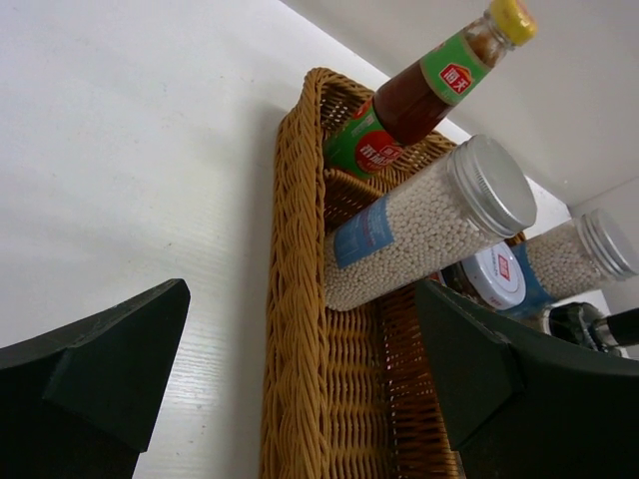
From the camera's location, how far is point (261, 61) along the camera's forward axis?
1.296 feet

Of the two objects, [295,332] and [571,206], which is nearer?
[295,332]

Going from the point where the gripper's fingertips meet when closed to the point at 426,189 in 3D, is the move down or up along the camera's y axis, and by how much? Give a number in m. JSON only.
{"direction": "up", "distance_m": 0.047}

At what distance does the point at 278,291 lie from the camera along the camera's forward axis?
0.267 metres

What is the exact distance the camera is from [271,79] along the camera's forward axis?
0.391m

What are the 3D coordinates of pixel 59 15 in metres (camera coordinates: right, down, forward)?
(-0.182, -0.166, 0.278)

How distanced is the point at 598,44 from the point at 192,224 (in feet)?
1.992

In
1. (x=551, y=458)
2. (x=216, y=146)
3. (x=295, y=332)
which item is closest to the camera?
(x=551, y=458)

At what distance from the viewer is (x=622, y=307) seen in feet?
2.361

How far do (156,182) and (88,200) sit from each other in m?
0.046

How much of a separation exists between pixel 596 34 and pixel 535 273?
420 millimetres

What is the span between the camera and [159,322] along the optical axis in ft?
0.407

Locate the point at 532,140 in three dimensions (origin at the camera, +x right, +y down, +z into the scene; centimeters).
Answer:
(39.4, -18.7, 68.9)

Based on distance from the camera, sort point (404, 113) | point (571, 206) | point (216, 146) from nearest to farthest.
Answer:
point (404, 113) → point (216, 146) → point (571, 206)

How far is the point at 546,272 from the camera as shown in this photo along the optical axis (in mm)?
313

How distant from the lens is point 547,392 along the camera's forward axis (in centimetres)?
6.5

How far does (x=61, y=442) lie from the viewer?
77 millimetres

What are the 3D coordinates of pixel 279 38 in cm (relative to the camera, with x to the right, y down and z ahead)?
(-3.7, -23.2, 43.3)

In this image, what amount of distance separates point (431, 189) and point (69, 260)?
203mm

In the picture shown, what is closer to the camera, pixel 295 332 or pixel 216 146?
pixel 295 332

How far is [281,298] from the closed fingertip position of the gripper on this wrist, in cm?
11.2

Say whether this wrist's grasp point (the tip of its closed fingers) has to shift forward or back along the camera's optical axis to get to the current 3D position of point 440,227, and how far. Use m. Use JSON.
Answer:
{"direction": "forward", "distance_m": 0.061}

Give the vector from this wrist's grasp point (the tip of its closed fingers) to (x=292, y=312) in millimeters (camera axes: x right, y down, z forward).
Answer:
(-8, 26, 94)

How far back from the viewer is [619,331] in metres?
0.277

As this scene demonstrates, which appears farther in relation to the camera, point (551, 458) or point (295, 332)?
point (295, 332)

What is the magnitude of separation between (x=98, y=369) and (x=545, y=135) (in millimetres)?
778

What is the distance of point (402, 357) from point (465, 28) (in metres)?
0.231
